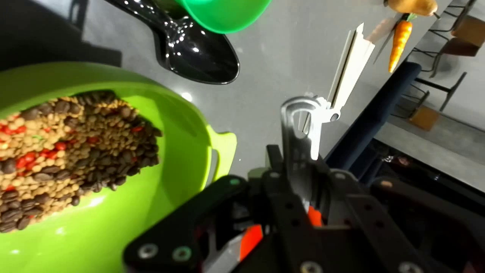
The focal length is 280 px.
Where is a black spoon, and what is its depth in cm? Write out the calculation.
Pixel: (196, 53)
Opposite edges: (159, 62), (182, 17)
Size in pixels = √((182 − 159)² + (62 − 17)²) = 51 px
True size ≈ 4.2 cm
Depth = focal length × true size / size in pixels = 280 × 4.2 / 51 = 23.1 cm
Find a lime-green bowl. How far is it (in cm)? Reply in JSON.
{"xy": [76, 242], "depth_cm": 23.2}
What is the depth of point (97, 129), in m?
0.212
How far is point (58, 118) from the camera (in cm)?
19.2
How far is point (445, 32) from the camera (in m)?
3.440
